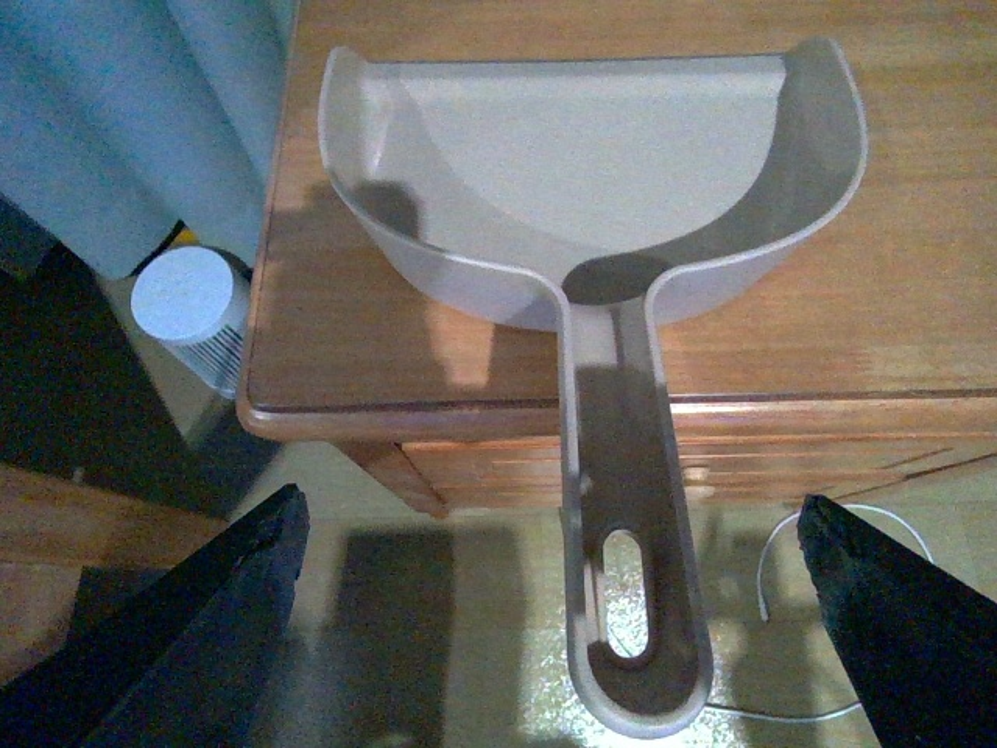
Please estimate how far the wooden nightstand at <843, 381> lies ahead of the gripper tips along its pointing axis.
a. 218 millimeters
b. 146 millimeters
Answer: b.
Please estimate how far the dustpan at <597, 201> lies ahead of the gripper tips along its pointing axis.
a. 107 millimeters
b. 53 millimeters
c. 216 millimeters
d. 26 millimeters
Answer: c.
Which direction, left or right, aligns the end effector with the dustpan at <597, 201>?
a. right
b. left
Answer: a.
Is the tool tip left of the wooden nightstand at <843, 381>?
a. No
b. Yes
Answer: b.
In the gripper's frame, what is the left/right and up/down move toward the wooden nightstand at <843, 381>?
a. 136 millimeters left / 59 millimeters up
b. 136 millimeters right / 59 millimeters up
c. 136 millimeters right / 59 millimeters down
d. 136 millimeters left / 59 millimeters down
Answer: c.
